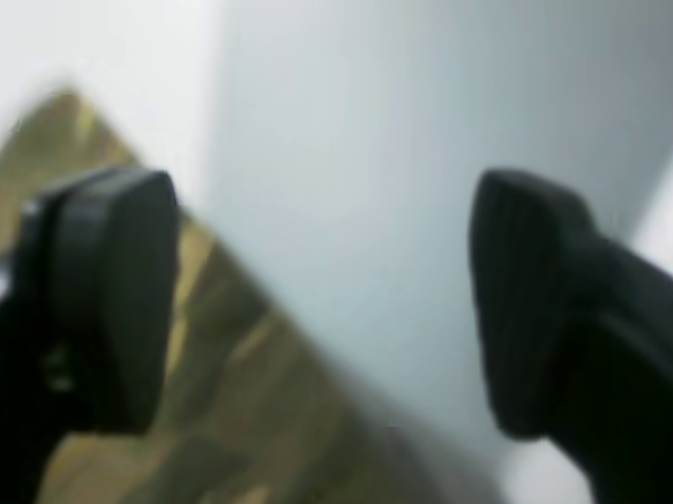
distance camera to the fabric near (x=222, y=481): 16.6 centimeters
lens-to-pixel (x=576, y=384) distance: 8.0 centimeters
